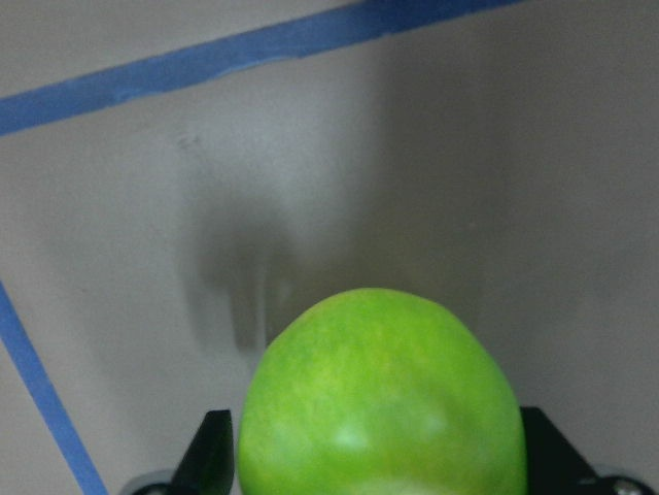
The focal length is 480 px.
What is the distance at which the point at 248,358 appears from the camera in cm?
17.6

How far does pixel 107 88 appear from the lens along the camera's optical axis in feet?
0.457

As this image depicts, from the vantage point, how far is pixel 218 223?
0.156 m

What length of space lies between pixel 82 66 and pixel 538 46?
12.9cm

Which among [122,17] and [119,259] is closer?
[122,17]

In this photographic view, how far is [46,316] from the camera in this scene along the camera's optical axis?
0.169m

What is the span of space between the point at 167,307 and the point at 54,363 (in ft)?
0.168

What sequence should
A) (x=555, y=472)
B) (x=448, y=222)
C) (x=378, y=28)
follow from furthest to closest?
1. (x=448, y=222)
2. (x=378, y=28)
3. (x=555, y=472)

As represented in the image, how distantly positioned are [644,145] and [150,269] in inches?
6.35

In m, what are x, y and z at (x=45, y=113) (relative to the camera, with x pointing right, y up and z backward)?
(-0.087, 0.039, -0.142)

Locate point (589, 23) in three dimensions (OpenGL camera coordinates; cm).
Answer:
(6.9, 6.2, -13.2)

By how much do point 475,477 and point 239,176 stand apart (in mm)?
107

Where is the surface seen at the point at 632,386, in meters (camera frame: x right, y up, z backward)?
(0.111, -0.052, -0.180)

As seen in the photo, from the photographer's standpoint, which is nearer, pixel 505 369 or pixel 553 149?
pixel 553 149

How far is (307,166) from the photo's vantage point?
14.8 centimetres

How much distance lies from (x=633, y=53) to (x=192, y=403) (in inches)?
7.35

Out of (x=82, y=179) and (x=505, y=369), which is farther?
(x=505, y=369)

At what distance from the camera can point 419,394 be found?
0.127 meters

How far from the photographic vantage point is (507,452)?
12.6cm

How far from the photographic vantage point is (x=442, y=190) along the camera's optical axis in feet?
0.497

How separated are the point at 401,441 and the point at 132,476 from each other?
13.5 centimetres

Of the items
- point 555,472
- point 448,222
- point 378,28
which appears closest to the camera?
point 555,472

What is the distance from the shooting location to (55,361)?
0.580 feet
